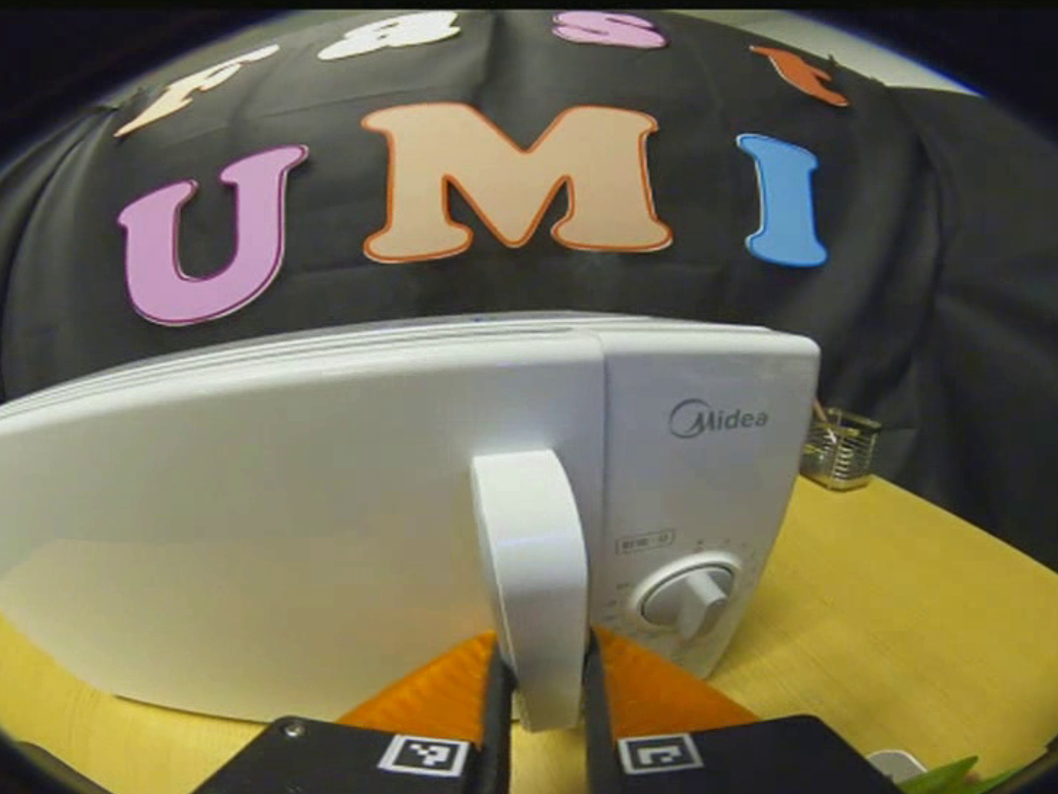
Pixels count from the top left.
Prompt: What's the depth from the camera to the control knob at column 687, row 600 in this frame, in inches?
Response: 6.2 in.

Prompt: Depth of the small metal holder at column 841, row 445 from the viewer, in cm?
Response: 48.5 cm.

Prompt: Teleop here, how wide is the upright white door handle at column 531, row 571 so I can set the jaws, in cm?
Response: 2.2 cm.

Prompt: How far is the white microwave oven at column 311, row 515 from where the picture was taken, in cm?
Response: 11.8 cm.

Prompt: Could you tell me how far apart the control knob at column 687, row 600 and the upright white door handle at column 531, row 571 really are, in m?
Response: 0.084 m.

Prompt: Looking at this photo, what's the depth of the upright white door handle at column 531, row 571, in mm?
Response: 101 mm.

